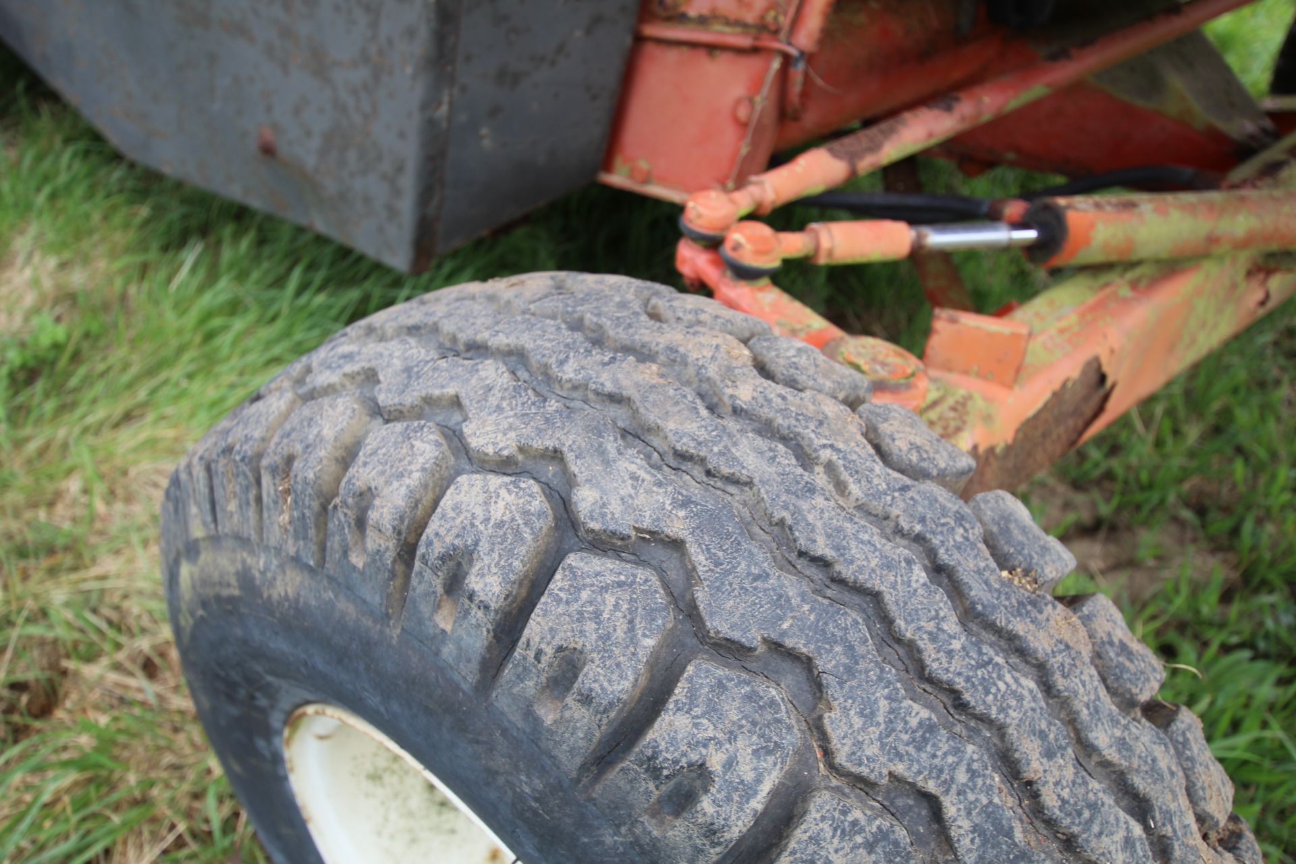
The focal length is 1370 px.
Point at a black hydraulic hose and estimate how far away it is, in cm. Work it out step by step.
Location: (984, 208)
Endpoints: (801, 204), (1217, 180)
Apparent size = sqrt((1217 - 801)^2 + (204 - 180)^2) = 417 px
Physical size: about 42.0 cm
Distance = focal length * physical size / apparent size = 1370 * 42.0 / 417 = 138.0 cm
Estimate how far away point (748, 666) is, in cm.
78.8
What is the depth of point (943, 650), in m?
0.796
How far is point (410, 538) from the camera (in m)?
0.850
